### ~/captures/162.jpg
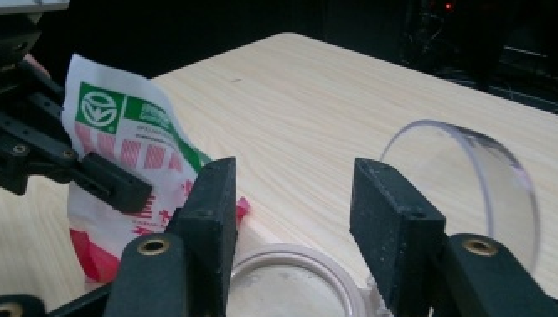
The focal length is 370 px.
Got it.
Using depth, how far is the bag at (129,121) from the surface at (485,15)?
1864mm

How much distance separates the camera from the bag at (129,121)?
180mm

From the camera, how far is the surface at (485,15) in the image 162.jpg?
1643mm

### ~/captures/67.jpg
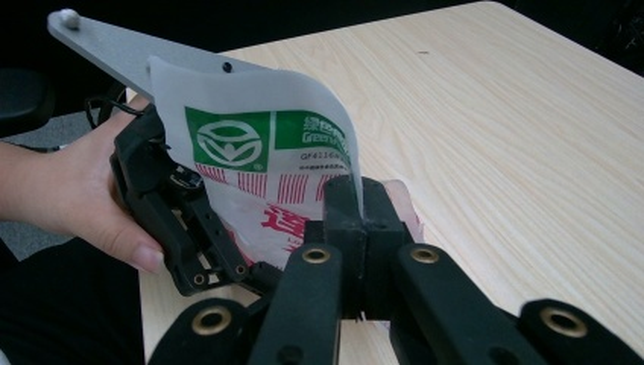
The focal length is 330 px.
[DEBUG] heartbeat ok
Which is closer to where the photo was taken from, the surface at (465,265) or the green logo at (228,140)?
the green logo at (228,140)

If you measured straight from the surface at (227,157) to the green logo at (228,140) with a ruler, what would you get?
8mm

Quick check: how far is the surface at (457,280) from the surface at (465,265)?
205mm

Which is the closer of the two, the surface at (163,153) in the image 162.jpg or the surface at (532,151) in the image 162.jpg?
the surface at (163,153) in the image 162.jpg

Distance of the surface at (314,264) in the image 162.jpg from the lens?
190mm

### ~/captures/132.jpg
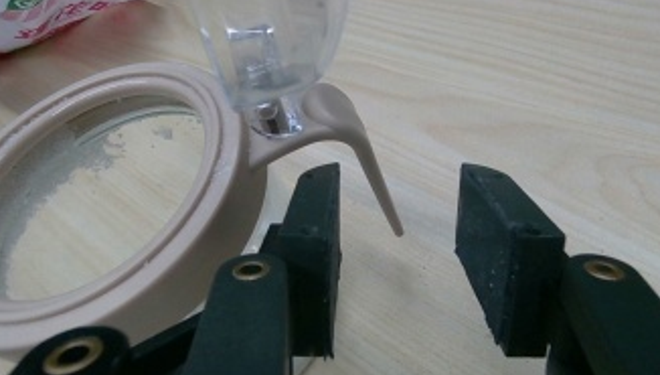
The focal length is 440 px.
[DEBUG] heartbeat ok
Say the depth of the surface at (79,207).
236mm

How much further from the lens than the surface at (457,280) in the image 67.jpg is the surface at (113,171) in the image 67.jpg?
114mm

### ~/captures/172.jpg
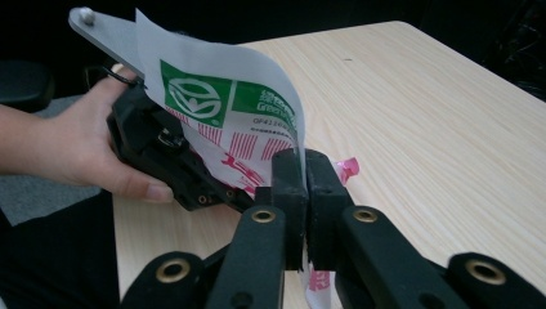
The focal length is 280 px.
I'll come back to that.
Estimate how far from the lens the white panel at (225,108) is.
98mm

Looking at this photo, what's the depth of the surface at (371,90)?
419mm

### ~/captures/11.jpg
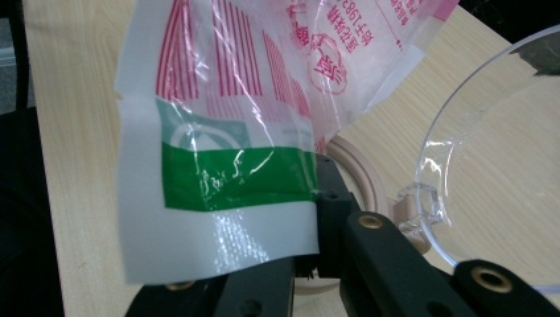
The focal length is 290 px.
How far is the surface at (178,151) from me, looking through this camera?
67mm

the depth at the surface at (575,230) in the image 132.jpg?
163mm

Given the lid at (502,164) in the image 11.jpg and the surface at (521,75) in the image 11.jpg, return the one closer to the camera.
the surface at (521,75) in the image 11.jpg

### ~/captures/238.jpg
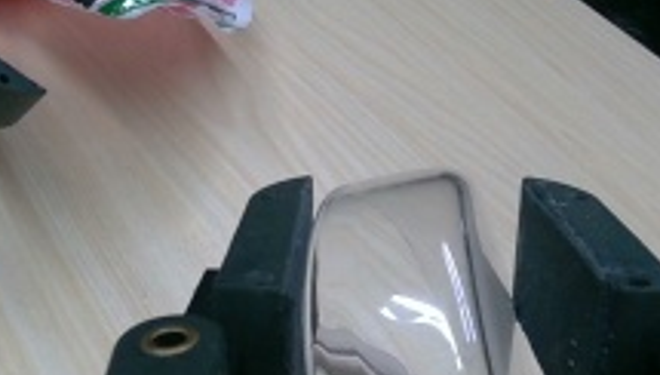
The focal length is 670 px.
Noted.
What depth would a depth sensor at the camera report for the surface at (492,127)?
399mm

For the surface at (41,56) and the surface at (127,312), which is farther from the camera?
the surface at (41,56)

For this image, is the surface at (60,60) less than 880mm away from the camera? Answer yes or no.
yes

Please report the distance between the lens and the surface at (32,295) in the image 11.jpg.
213mm

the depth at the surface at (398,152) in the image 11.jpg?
274mm

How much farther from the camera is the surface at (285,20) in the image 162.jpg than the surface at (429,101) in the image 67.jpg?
1290mm

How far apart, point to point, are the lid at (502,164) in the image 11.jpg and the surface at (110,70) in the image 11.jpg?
399mm

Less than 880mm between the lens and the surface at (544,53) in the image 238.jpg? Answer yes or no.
yes

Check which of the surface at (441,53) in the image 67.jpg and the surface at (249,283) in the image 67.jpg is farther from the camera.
the surface at (441,53) in the image 67.jpg

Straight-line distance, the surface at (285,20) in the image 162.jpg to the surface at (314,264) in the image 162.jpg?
1627mm

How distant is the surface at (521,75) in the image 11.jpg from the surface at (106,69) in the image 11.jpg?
313mm

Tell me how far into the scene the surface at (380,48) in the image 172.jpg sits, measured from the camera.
512mm

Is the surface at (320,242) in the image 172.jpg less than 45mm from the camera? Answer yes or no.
no

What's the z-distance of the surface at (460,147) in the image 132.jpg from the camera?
198mm

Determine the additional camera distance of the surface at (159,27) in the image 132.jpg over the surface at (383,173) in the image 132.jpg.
122mm

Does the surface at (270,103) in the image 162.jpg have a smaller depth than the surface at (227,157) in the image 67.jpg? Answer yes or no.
no

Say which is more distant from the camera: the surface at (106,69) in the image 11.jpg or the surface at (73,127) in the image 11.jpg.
the surface at (106,69) in the image 11.jpg

